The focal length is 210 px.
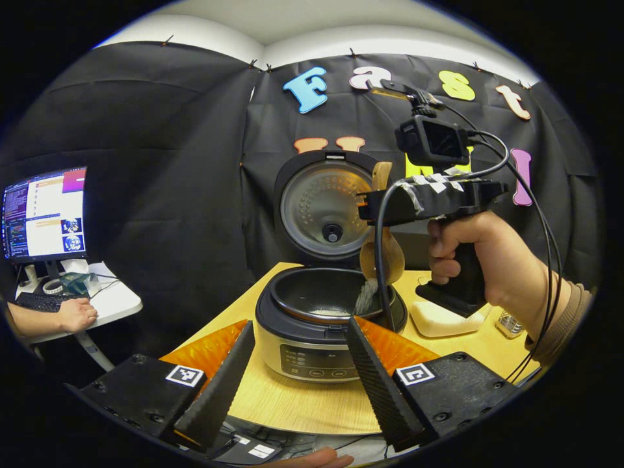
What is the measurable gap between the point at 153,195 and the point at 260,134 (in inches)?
22.74

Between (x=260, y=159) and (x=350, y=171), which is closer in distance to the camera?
(x=350, y=171)

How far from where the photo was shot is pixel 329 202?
1.190ft

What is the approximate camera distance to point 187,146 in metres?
0.677

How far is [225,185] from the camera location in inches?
33.60

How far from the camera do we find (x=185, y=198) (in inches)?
28.40

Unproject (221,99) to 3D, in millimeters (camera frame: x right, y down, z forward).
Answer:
(-433, -749, 726)

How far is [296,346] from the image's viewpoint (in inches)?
7.54

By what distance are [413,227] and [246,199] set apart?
74.2 centimetres

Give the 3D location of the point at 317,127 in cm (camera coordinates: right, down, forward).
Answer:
(2.9, -54.2, 80.6)

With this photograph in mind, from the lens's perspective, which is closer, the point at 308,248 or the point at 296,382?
the point at 296,382

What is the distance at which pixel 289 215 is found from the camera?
1.217 ft

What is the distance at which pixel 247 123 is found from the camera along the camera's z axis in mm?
868

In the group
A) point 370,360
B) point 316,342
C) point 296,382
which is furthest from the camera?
point 296,382

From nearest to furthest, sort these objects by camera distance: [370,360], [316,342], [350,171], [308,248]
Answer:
[370,360], [316,342], [350,171], [308,248]

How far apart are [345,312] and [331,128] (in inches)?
31.97

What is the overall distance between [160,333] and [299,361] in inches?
34.43

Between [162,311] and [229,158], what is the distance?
84.9 cm

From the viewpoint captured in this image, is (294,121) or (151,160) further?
(294,121)

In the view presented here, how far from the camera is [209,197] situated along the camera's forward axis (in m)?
0.804

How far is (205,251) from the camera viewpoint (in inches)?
32.23

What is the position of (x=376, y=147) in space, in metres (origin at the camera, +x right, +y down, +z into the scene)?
(0.263, -0.393, 0.735)
